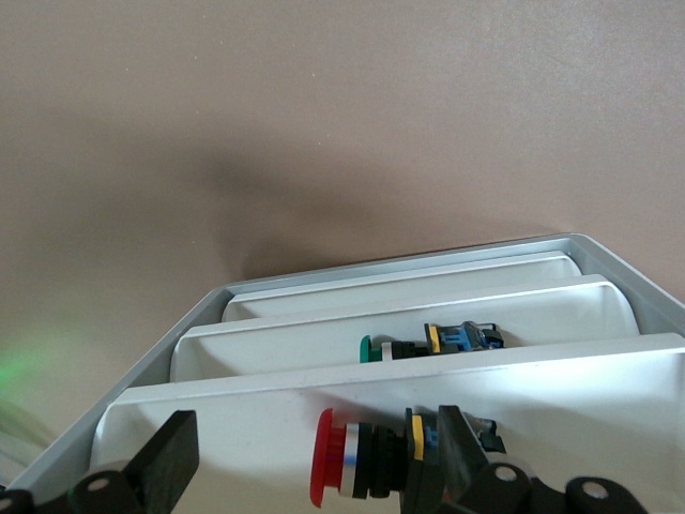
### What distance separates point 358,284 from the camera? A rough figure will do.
Roughly 30 centimeters.

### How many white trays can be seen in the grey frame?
Three

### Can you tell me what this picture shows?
A grey frame holds a row of white trays, two of them with push-button switches inside, on a plain brownish surface, with black gripper parts at the bottom edge.

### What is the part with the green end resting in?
A white tray

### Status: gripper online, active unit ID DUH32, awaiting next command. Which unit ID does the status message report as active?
The active unit ID is DUH32.

